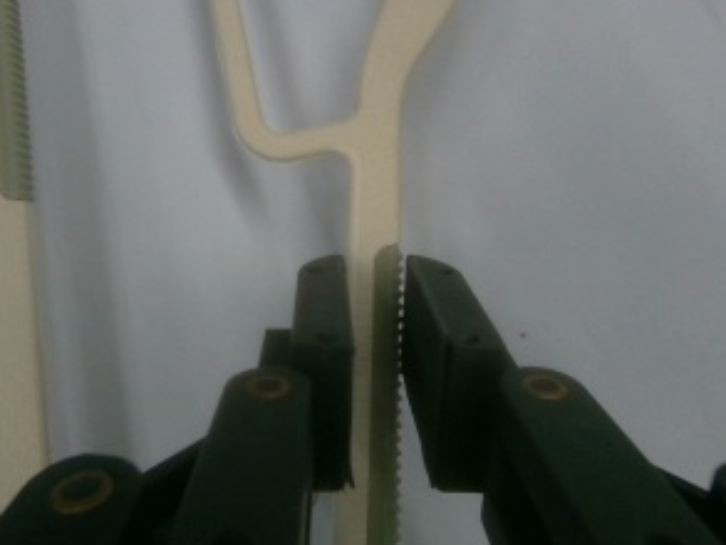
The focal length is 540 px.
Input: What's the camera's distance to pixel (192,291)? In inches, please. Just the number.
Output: 5
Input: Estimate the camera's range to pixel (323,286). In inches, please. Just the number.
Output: 3
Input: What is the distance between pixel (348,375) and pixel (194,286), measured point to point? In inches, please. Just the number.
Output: 3
